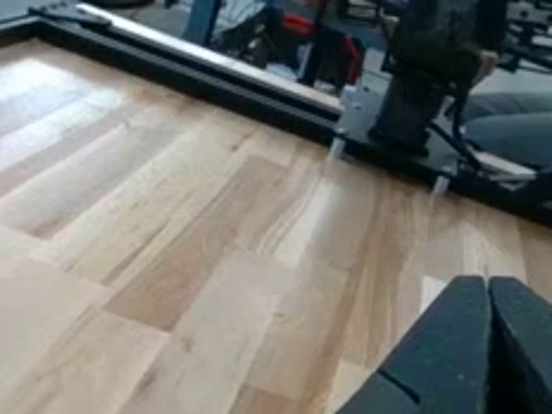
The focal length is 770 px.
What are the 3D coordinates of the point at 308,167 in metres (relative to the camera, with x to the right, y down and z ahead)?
(0.031, -0.036, 0.707)

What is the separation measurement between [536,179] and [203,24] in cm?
132.1

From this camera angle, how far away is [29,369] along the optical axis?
0.377 m

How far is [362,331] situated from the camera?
0.482m

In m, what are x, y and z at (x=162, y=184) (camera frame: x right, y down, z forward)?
(-0.080, -0.017, 0.590)

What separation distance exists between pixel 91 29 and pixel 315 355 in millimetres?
510

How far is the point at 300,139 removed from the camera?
76.7 centimetres

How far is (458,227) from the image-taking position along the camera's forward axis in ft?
2.250

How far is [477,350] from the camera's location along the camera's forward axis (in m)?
0.077

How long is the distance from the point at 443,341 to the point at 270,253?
46.1cm

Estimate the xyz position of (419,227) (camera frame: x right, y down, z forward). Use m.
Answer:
(0.125, 0.017, 0.660)

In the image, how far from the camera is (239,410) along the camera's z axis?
0.389m

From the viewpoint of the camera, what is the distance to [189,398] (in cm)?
38.7

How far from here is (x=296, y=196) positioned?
642 millimetres

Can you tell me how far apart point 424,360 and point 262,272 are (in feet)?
1.442

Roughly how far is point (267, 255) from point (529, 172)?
1.222 ft

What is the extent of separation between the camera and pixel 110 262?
1.568 feet
